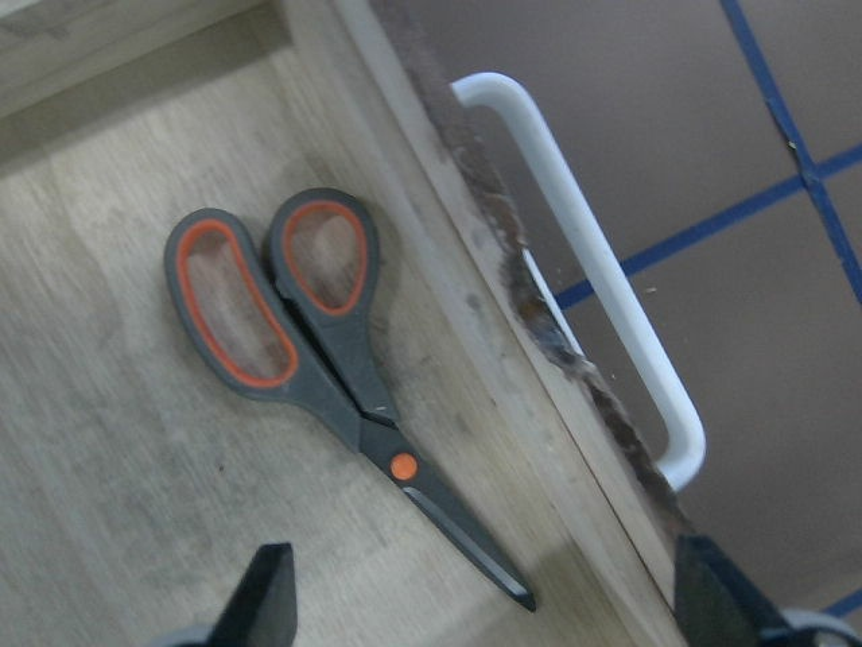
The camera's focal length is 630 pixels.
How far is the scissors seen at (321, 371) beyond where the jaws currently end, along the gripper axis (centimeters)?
7.1 cm from the fingertips.
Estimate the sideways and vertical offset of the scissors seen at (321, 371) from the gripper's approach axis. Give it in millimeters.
Move 54 mm left and 34 mm up.
